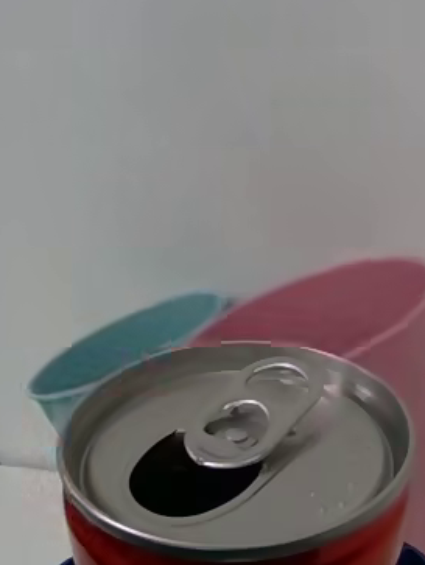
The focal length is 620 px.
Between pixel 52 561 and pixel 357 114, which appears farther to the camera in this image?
pixel 52 561

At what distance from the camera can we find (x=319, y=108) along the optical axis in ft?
1.25

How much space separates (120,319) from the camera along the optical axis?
54.8 cm

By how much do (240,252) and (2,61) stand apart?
0.27 metres

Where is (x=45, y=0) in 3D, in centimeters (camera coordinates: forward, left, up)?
(48.7, 12.4, 20.9)

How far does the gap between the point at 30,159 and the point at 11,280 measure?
0.538 feet

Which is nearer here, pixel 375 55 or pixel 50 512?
pixel 375 55

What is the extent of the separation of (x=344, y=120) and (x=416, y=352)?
0.484 feet

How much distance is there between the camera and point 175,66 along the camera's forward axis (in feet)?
1.44

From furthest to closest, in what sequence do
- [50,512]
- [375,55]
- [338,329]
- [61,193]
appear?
[50,512], [61,193], [338,329], [375,55]

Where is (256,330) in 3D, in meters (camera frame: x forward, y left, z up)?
(0.428, -0.031, -0.034)

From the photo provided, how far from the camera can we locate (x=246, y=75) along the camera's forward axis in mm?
405

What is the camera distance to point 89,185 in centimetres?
54.3

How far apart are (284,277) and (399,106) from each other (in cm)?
14.9

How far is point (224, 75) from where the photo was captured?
0.41 metres

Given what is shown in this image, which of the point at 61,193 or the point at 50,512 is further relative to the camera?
the point at 50,512

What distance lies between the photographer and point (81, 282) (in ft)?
1.99

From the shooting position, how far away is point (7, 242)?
25.94 inches

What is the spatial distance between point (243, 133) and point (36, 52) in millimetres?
203

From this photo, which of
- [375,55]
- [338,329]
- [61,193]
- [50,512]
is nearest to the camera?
[375,55]

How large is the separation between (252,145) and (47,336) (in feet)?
1.23

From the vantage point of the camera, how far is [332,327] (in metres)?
0.42

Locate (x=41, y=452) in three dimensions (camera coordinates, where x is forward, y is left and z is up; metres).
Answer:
(0.826, 0.234, -0.233)
